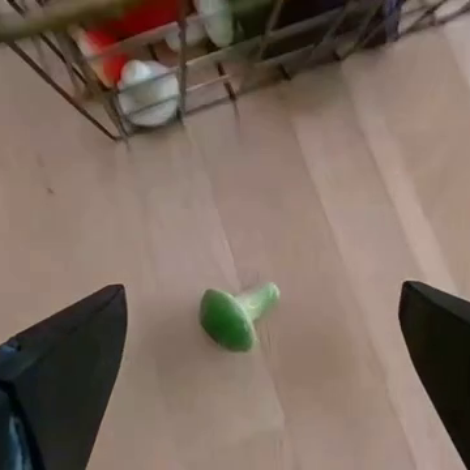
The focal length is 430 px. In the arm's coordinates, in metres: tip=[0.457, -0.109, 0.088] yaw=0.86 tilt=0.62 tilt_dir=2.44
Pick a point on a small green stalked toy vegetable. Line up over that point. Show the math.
Small green stalked toy vegetable: pixel (235, 315)
Going straight down, the gripper lands at: (244, 322)
Gap right in the picture ≈ -0.003 m
Gap up in the picture ≈ 0.002 m
Picture right, in the arm's axes = (cos(yaw), sin(yaw)) = (cos(0.86), sin(0.86)) = (0.652, 0.758)
Picture up, in the arm's axes = (-sin(yaw), cos(yaw)) = (-0.758, 0.652)
Move = gap right × picture right + gap up × picture up = -0.003 × (0.652, 0.758) + 0.002 × (-0.758, 0.652) = (-0.003, -0.001) m
New position = tip + move = (0.457, -0.109) + (-0.003, -0.001) = (0.454, -0.110) m
Length of the move = √((-0.003)² + (-0.001)²) = 0.003 m
Lined up before moving (within 0.02 m)? 0.003 < 0.02, so yes
